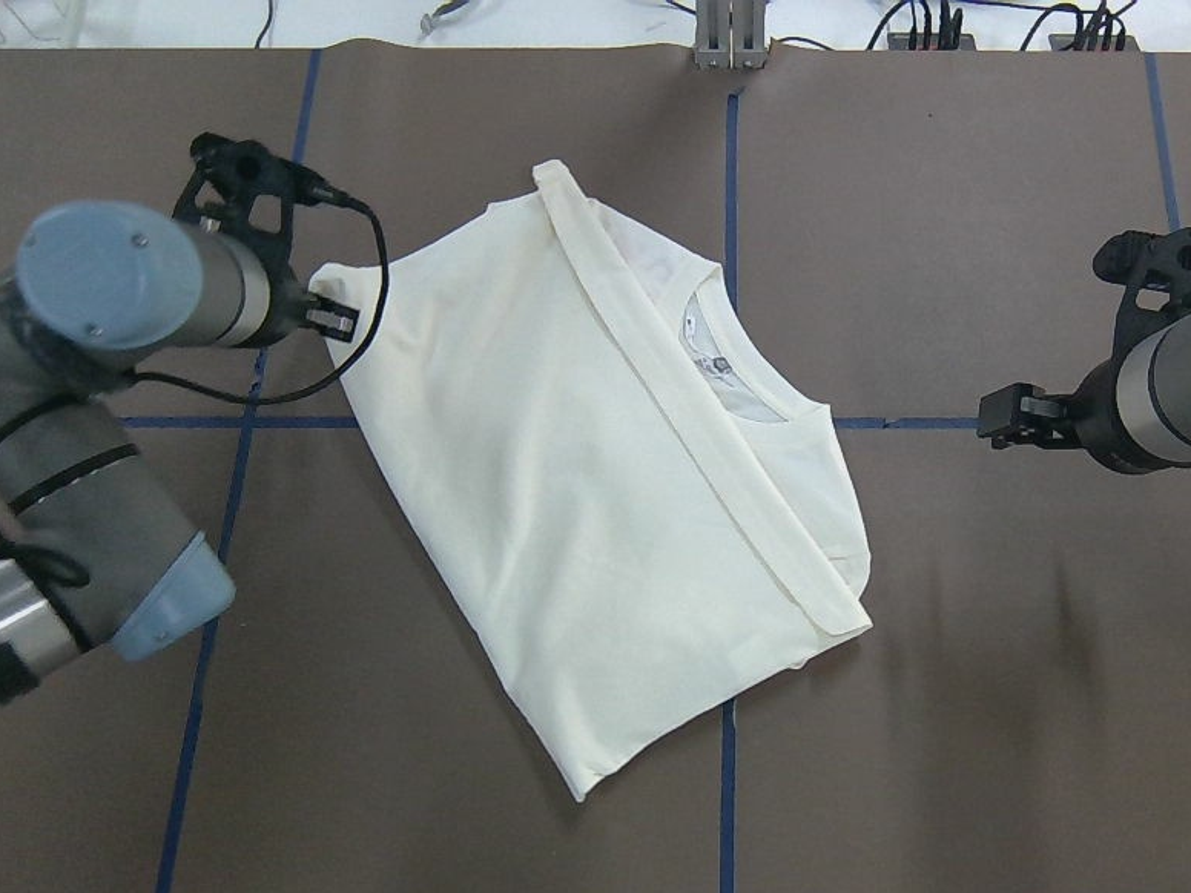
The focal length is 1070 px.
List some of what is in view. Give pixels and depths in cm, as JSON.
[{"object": "aluminium frame post", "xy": [729, 34], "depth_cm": 99.0}]
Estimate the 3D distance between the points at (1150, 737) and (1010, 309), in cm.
38.3
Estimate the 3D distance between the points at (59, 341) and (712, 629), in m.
0.452
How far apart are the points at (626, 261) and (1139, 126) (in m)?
0.505
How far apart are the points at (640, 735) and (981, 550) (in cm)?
30.7
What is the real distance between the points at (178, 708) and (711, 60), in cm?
73.2
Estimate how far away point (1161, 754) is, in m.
0.802
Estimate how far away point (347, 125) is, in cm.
99.1
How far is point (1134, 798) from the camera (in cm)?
79.2
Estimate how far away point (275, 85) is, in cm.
102.3
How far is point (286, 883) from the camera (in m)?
0.763
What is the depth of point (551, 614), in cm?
81.5
